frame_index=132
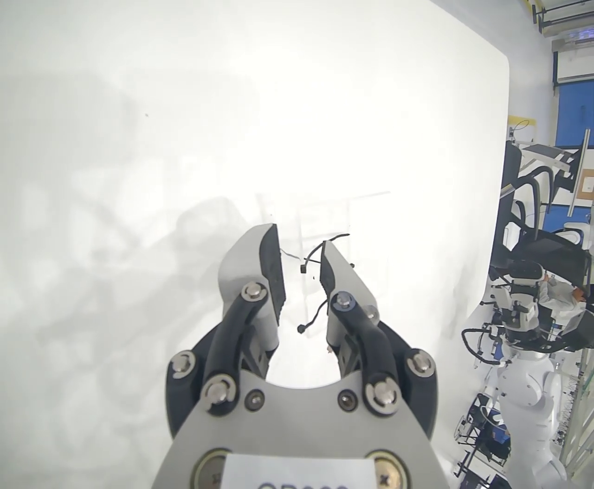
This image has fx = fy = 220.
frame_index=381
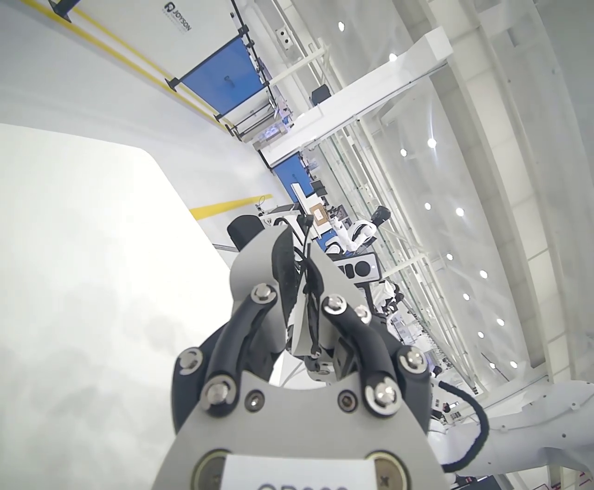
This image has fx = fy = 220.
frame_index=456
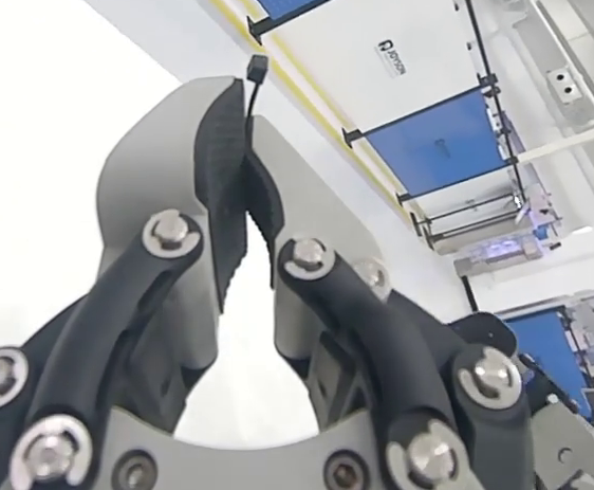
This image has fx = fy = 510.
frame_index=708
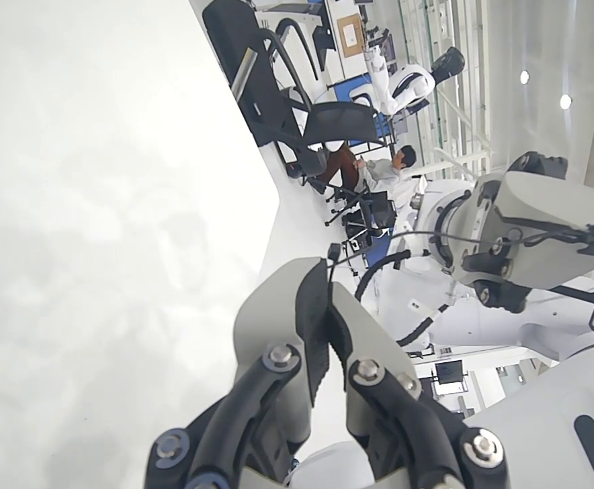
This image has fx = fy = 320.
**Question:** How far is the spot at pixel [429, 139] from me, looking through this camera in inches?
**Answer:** 248.0

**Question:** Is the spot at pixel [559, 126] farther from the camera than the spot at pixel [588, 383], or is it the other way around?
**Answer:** spot at pixel [559, 126]

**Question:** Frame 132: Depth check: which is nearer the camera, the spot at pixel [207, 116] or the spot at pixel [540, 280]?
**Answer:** spot at pixel [207, 116]

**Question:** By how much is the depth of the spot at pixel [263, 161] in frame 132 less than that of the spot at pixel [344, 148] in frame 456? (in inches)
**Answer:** 139.2

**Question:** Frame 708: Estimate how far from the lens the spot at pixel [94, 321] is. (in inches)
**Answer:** 10.0

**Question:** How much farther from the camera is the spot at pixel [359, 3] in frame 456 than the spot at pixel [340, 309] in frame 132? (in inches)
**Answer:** 100.2

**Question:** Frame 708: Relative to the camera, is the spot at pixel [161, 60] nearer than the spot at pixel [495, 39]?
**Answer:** yes

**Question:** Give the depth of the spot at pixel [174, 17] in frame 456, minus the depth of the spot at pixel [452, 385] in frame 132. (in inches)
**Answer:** -56.6

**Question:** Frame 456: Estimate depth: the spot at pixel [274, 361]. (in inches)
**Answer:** 21.8

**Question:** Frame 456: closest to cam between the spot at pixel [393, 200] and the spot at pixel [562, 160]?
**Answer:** spot at pixel [393, 200]

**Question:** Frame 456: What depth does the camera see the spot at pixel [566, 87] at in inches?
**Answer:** 204.9

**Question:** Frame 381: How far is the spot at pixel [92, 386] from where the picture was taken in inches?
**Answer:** 7.9

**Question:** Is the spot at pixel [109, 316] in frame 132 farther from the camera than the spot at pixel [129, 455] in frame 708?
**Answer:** no

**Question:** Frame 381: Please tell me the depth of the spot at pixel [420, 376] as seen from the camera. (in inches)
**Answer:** 2.6

